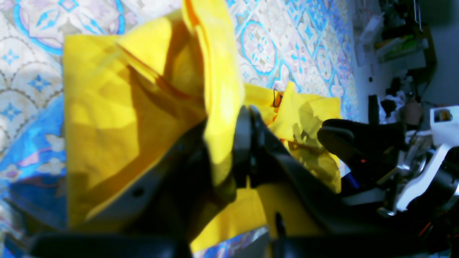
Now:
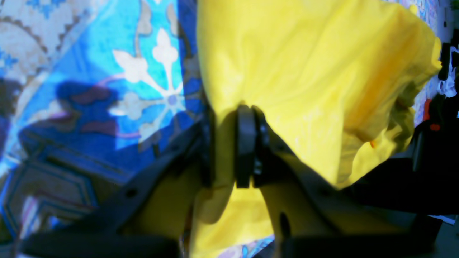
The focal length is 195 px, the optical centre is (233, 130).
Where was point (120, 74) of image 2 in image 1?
[48, 147]
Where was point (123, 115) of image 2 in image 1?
[47, 172]
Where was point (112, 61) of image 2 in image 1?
[44, 141]
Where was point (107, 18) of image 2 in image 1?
[45, 118]
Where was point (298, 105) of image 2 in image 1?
hidden
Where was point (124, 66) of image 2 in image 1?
[52, 142]
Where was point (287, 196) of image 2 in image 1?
on the gripper
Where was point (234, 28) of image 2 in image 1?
[129, 116]
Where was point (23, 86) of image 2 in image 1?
out of view
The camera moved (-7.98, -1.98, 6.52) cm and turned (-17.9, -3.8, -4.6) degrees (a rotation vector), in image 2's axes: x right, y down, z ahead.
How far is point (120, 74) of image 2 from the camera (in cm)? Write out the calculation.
Same point in image 1: (48, 147)
Lens distortion: small
Corrected for the turn = (48, 147) rotated by (17.9, 3.8, 4.6) degrees = (67, 72)
Disparity in x = 67 - 120 = -53 px
Pixels from centre = 67 - 233 = -166 px
Depth = (focal length × move right - pixels from centre × move ahead) / disparity = (195 × (-7.98) - (-166) × 6.52) / (-53) = (-1556.1 - (-1082.32)) / (-53) = -473.78 / (-53) = 8.9 cm
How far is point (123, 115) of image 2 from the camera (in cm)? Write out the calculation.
Same point in image 1: (47, 172)
Lens distortion: small
Corrected for the turn = (47, 172) rotated by (17.9, 3.8, 4.6) degrees = (71, 96)
Disparity in x = 71 - 123 = -52 px
Pixels from centre = 71 - 233 = -162 px
Depth = (focal length × move right - pixels from centre × move ahead) / disparity = (195 × (-7.98) - (-162) × 6.52) / (-52) = (-1556.1 - (-1056.24)) / (-52) = -499.86 / (-52) = 9.6 cm
